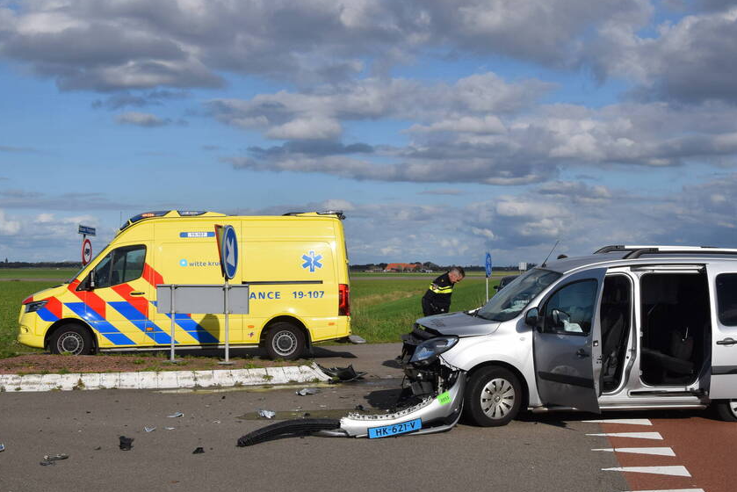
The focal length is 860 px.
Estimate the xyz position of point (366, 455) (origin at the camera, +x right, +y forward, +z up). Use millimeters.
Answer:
(-15, 7872, -1925)

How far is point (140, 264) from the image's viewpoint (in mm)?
15265

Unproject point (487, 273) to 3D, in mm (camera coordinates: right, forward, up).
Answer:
(4261, 30406, -989)

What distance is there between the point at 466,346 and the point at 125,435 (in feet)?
11.9

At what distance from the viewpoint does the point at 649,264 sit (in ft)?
30.9

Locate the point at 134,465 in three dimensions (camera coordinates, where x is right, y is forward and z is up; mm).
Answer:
(-2017, 7483, -1894)

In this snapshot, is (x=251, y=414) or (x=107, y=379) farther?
(x=107, y=379)

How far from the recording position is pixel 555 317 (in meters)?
9.33

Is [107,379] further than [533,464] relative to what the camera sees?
Yes

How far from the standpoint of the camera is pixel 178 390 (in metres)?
11.9

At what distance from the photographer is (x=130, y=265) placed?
15240mm

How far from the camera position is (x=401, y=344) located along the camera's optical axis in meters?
19.5

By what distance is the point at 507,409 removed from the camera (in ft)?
30.0

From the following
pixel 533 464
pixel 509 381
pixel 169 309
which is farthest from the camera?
pixel 169 309

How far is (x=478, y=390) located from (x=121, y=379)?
5.58 meters

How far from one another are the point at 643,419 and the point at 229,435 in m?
4.71

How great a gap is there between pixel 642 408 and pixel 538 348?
1.38 meters

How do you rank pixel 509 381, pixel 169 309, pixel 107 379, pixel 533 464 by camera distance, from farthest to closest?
pixel 169 309, pixel 107 379, pixel 509 381, pixel 533 464

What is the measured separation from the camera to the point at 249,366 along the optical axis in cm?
1297

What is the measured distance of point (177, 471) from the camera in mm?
7248

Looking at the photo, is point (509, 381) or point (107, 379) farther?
point (107, 379)

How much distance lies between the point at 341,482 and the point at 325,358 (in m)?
9.84

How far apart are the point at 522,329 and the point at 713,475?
275 cm
